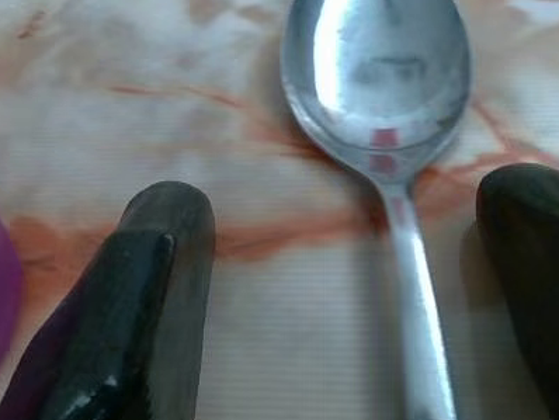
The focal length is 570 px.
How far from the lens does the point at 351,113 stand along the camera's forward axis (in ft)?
0.39

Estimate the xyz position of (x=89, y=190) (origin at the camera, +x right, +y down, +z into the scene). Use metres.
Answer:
(-0.042, -0.004, 0.125)

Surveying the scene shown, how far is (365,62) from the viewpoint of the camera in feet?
0.39

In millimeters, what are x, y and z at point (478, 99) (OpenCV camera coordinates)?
(45, -25, 127)

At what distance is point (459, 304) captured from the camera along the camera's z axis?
98mm

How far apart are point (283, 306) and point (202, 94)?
62 millimetres

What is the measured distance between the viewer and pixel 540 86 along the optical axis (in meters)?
0.13

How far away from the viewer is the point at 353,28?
122 mm

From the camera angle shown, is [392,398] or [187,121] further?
[187,121]

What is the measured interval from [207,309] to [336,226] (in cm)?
3.0

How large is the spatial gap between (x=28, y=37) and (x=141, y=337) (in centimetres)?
13.2

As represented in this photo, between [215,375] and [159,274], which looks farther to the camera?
[215,375]

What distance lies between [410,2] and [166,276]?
0.09m

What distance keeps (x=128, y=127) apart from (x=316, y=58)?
0.157 ft

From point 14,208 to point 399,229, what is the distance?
0.272 ft

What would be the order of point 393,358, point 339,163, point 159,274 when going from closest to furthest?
point 159,274
point 393,358
point 339,163

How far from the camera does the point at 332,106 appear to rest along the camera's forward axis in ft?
0.39

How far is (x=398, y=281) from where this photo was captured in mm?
102

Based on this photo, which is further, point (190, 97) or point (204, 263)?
point (190, 97)

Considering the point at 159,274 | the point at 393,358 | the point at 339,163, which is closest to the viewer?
the point at 159,274

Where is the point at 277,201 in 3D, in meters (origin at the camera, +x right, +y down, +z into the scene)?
(0.000, -0.002, 0.117)

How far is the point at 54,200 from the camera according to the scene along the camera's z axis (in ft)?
0.41

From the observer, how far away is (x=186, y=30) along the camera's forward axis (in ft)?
0.51
